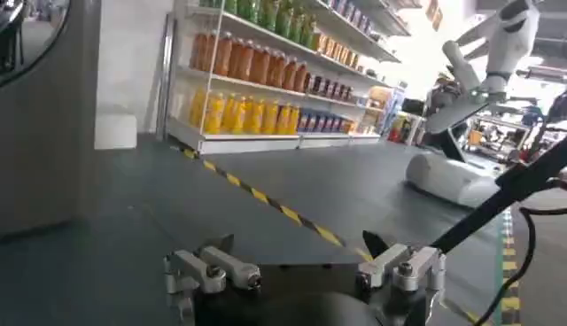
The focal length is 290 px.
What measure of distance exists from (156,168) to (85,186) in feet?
1.793

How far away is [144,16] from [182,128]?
0.600 m

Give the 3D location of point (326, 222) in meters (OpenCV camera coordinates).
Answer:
(0.163, 0.223, 1.213)

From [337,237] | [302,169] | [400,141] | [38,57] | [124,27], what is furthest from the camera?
[400,141]

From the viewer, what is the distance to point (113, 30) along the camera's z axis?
1423 mm

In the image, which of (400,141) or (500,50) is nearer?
(500,50)

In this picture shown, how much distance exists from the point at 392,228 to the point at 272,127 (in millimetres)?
1120

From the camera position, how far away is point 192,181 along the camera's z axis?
1.259m

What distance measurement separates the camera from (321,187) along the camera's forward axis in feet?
5.436

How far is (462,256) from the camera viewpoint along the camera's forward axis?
123.7 centimetres

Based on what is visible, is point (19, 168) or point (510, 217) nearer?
point (19, 168)

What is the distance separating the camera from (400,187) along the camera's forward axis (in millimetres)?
2122

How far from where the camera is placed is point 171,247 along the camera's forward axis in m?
0.792

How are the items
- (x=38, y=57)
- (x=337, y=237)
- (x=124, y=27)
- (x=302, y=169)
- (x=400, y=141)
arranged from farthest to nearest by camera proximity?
(x=400, y=141)
(x=302, y=169)
(x=124, y=27)
(x=337, y=237)
(x=38, y=57)

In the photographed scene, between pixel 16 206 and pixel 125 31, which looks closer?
pixel 16 206

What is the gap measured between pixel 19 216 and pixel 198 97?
3.855ft

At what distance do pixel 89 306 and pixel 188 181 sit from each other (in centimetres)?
72.5

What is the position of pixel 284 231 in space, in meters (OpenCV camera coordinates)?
(-0.008, 0.225, 1.051)

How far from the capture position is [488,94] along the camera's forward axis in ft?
5.647

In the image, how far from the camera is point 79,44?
629mm

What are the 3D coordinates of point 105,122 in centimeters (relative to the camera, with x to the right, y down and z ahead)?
(-81.6, -20.7, 131.0)

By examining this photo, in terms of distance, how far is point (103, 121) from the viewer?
4.259 feet

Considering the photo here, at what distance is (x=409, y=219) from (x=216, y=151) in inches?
45.04
